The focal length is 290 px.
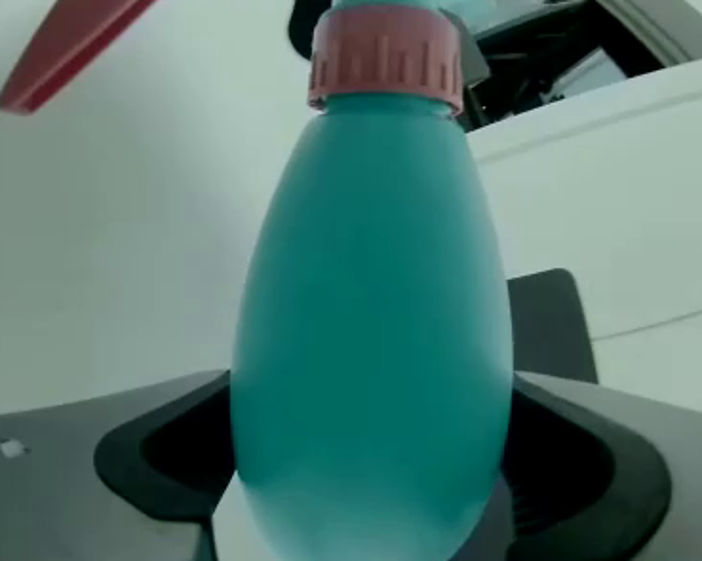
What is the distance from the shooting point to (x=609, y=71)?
706 mm

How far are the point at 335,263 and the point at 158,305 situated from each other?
164 millimetres

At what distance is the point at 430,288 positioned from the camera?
69 millimetres

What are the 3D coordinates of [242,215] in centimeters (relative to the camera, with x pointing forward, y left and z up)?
(24.1, 9.6, 5.4)

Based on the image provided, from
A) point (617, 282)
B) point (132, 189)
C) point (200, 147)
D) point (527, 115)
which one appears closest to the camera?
point (132, 189)

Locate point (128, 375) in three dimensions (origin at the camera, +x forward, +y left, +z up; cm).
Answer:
(15.3, 13.4, -6.2)

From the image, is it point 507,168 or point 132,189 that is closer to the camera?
point 132,189

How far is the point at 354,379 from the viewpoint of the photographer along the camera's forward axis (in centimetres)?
7.1

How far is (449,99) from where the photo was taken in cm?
7.1

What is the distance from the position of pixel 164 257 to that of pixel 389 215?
18.0 cm

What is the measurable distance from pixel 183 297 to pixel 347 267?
0.170m

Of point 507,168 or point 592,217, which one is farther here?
point 507,168

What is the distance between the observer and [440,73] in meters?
0.068

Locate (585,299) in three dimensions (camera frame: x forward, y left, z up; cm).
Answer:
(46.7, -45.0, -5.5)

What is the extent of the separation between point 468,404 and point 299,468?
5.1 centimetres

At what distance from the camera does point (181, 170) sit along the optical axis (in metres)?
0.197

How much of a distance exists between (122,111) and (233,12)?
0.215m

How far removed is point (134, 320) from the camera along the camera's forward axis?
0.529ft

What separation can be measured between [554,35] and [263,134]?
1461mm

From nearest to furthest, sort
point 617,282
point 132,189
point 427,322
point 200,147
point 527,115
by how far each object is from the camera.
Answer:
point 427,322
point 132,189
point 200,147
point 617,282
point 527,115

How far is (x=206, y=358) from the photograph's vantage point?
0.198 metres

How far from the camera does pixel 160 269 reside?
18.0 cm
